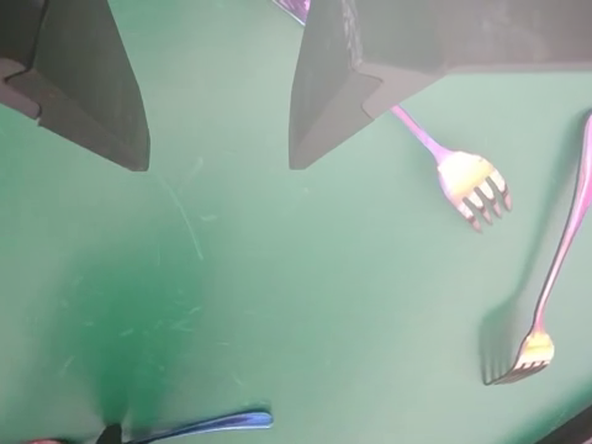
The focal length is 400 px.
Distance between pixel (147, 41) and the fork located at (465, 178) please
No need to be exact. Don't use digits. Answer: sixteen centimetres
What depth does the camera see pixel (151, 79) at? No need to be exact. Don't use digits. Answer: sixteen centimetres
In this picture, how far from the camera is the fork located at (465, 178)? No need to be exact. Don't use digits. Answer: twenty centimetres
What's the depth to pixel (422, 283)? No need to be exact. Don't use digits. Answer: twenty-five centimetres
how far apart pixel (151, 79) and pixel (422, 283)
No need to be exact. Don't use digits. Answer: nineteen centimetres
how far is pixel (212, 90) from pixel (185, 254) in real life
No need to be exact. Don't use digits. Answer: nine centimetres
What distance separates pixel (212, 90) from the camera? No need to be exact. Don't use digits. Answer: seventeen centimetres
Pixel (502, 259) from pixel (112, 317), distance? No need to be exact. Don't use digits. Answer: twenty-three centimetres
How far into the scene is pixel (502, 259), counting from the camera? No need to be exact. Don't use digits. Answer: twenty-five centimetres
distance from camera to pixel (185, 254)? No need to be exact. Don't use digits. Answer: twenty-one centimetres
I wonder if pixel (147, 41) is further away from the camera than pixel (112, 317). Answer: no
